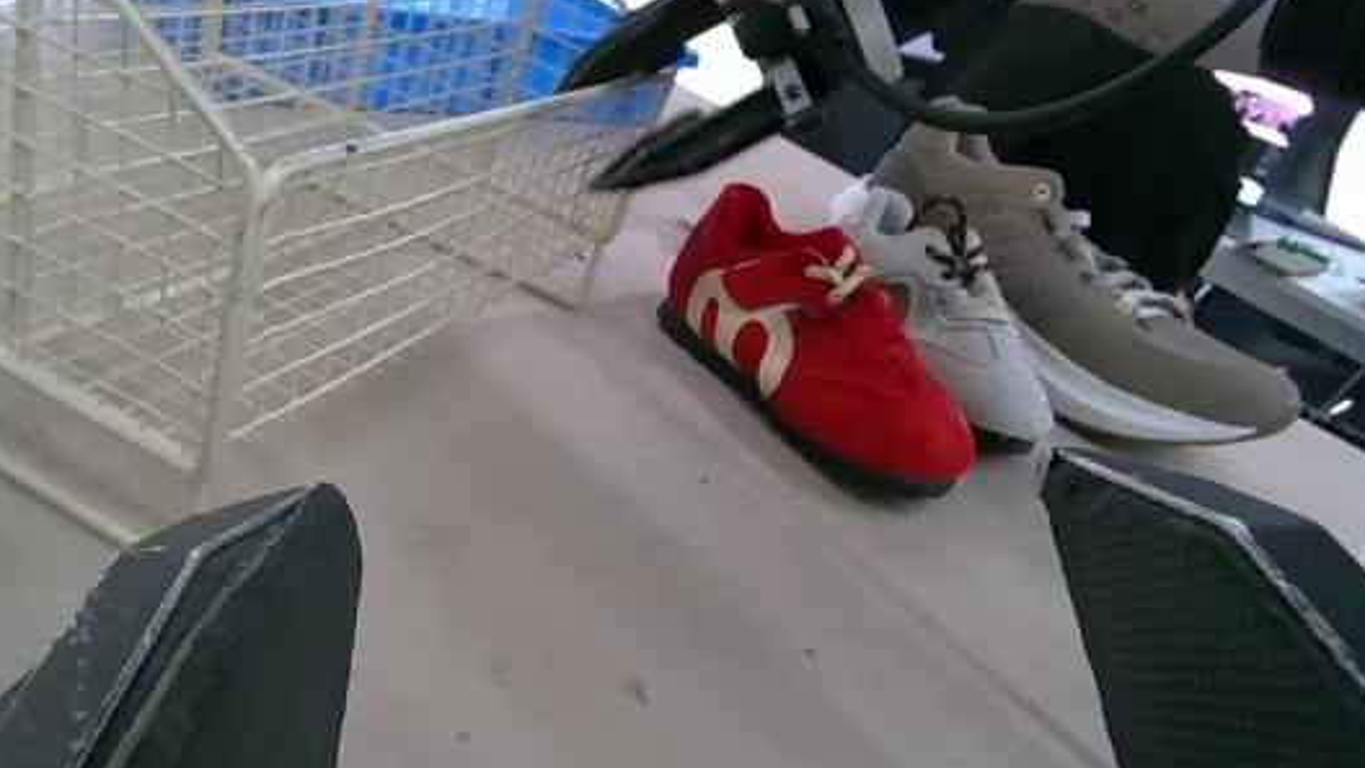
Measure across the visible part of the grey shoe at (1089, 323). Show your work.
Physical span: about 21.9 cm
Edges: (892, 150), (1224, 441)
Span in the image = sqrt((1224 - 892)^2 + (441 - 150)^2) = 441 px
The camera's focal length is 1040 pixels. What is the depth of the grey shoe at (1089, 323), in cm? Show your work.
Distance = focal length * physical span / span in the image = 1040 * 21.9 / 441 = 51.6 cm
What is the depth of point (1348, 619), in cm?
6.5
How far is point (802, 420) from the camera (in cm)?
40.2
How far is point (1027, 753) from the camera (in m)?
0.29
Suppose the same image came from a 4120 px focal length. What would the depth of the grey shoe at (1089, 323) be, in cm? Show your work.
Distance = focal length * physical span / span in the image = 4120 * 21.9 / 441 = 204.6 cm
